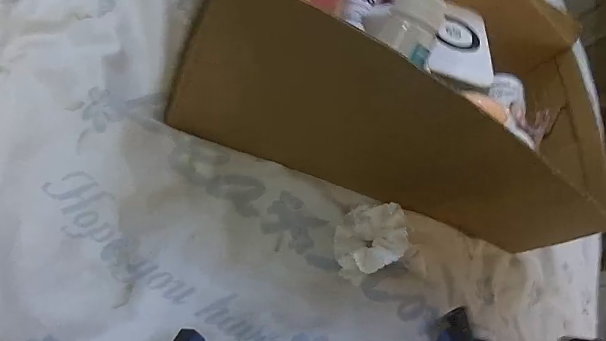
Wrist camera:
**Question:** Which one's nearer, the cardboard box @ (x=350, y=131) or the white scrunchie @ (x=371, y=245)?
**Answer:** the cardboard box

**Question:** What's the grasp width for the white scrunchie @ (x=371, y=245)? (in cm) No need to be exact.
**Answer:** about 4cm

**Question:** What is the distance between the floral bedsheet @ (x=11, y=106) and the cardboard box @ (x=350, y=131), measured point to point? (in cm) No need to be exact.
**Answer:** about 17cm

